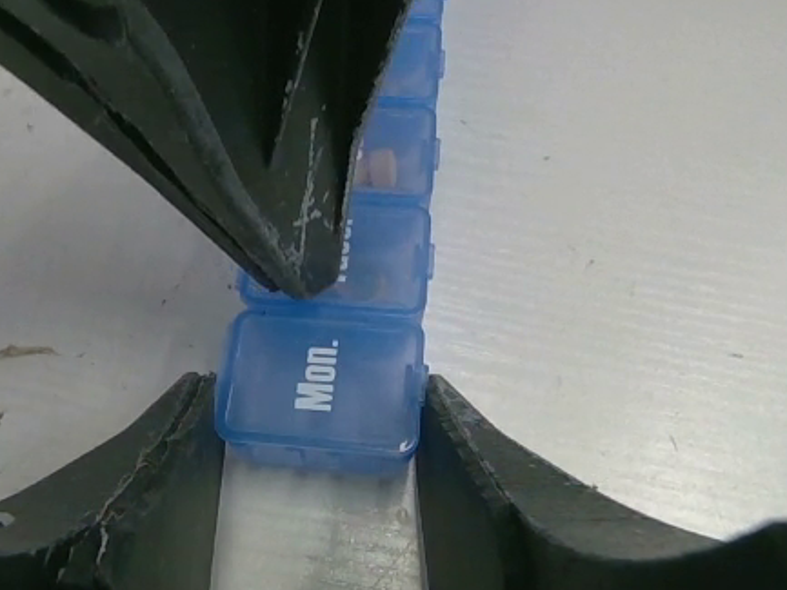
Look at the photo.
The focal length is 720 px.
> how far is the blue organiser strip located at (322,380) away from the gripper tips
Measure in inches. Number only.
0.6
